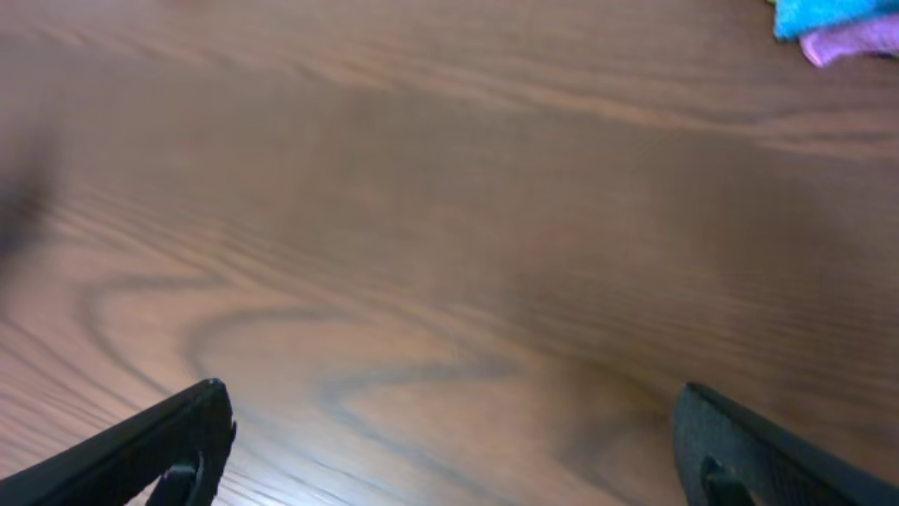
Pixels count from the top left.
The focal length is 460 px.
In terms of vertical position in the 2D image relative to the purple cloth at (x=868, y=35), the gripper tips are further down.
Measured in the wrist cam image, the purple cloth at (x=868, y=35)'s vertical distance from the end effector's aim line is 7.6 cm up.
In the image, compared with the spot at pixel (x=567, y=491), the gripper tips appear higher.
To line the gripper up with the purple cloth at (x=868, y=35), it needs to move 26.0 cm to the right.
